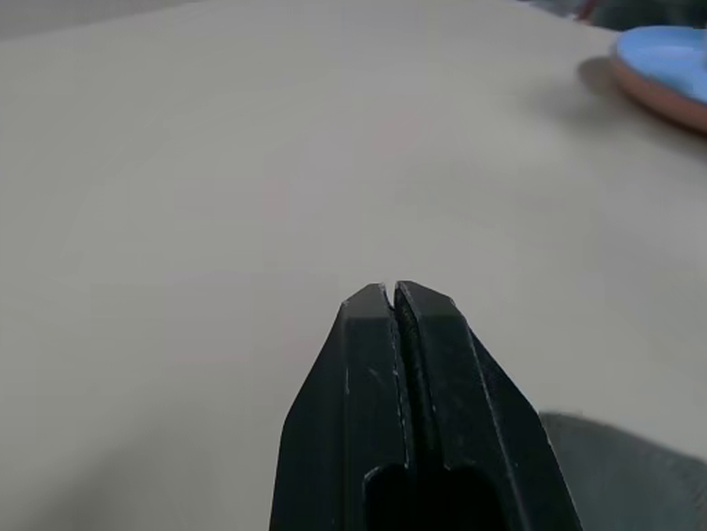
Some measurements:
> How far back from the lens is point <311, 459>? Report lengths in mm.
61mm
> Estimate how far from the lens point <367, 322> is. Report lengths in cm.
7.8cm
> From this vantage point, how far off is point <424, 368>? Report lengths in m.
0.070m
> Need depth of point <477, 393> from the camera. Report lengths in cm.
6.6cm
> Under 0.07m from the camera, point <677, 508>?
nope
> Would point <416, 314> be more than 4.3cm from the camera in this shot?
yep
